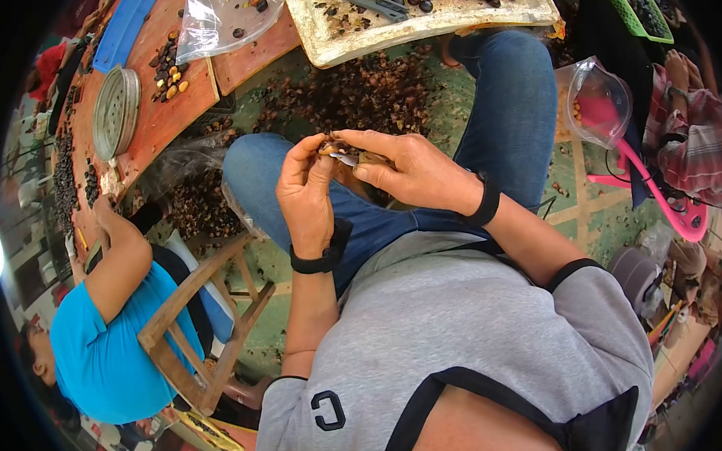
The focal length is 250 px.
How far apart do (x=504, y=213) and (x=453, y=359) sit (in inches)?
6.22

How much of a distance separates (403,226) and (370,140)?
203mm

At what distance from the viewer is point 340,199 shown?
1.395 ft

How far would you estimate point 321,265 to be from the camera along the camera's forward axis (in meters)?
0.308

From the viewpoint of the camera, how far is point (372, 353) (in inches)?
7.85

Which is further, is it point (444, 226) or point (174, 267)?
point (174, 267)

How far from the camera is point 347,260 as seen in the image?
0.411m

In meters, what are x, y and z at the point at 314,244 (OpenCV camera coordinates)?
(-0.055, 0.022, 0.289)

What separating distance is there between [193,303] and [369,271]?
1.611 feet

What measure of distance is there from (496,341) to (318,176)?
238 mm

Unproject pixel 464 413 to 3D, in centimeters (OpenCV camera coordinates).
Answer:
(7.8, 14.7, 13.9)

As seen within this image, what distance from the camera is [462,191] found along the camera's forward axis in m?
0.226

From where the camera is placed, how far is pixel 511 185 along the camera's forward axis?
11.68 inches

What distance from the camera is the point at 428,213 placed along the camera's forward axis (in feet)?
1.359

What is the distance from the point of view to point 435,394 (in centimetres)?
15.9

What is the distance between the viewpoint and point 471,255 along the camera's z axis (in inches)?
11.96

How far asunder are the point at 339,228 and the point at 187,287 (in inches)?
16.68

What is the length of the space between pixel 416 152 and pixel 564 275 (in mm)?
231

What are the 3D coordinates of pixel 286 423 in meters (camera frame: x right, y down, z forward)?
(-0.075, 0.189, 0.174)

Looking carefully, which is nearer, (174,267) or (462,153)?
(462,153)
